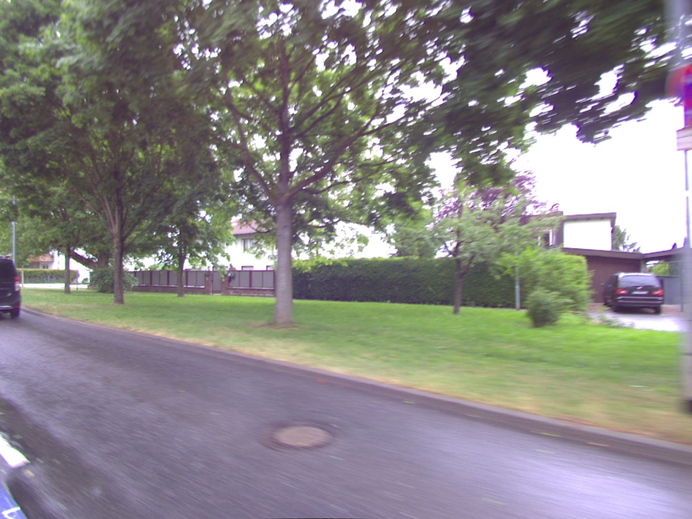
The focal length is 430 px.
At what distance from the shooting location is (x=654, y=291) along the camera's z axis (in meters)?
18.9

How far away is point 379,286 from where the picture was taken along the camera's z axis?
2489 centimetres

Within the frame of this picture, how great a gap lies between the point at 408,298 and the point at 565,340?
14.8m

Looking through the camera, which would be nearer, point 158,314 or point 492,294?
point 158,314

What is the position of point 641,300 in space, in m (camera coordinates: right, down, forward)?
(12.43, 1.70, 19.10)

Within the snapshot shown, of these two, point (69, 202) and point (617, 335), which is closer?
point (617, 335)

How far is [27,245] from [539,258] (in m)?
37.5

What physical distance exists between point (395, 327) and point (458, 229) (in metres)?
6.75

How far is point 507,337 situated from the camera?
386 inches

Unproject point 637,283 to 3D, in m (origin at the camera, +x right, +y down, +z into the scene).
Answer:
(12.29, 0.99, 19.11)

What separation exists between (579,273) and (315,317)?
811 cm

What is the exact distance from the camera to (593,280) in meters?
12.5

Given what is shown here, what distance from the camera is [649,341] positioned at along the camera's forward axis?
9119 millimetres

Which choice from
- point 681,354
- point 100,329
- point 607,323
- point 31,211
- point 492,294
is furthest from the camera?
point 31,211

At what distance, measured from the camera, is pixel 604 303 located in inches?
510

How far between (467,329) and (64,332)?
9.52 meters

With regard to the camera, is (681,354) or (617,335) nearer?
(681,354)

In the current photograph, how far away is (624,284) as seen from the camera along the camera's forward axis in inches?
761

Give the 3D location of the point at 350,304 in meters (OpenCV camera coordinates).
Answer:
(0.22, 2.10, 20.96)

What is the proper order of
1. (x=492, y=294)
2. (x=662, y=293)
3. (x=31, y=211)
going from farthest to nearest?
(x=31, y=211) → (x=492, y=294) → (x=662, y=293)

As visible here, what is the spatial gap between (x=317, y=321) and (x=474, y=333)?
4007 millimetres

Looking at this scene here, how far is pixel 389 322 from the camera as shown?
11.8 meters

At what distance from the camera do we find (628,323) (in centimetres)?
1259
